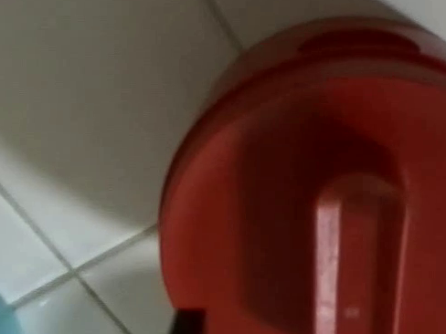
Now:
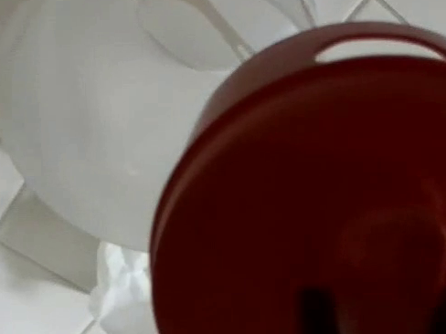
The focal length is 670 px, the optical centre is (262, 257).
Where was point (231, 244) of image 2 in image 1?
moved
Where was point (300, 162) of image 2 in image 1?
moved
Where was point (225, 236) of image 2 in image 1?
moved
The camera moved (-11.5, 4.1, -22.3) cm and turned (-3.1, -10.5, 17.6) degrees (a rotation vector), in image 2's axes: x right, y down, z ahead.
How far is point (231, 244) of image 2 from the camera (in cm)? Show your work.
Match in image 1: it moved, so can't triangulate
Estimated depth ≈ 16.0 cm
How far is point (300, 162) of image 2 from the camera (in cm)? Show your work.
Match in image 1: it moved, so can't triangulate
Estimated depth ≈ 14.9 cm
